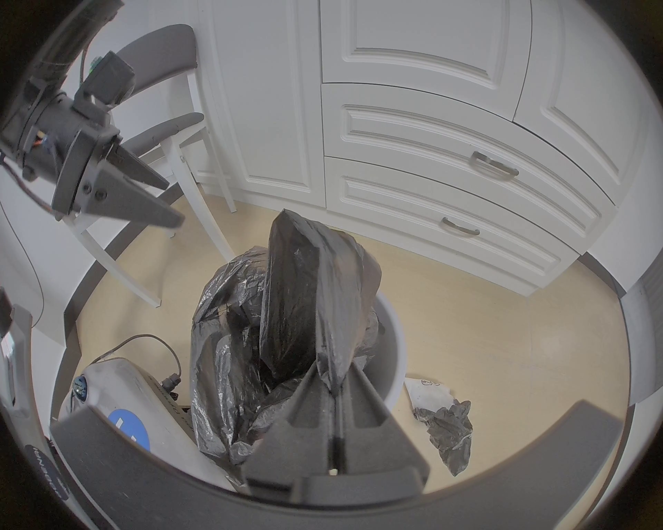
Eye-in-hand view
The distance from the camera to the spot at pixel <358, 116> is 0.321m.
The distance from the camera to the spot at pixel <257, 123> is 0.420m.
The distance from the camera to the spot at pixel <431, 138> is 0.292m.
The distance from the camera to the spot at pixel <411, 147> is 0.327m.
The distance from the camera to the spot at pixel <487, 346> is 0.369m.
The distance from the camera to the spot at pixel <180, 163> is 0.242m.
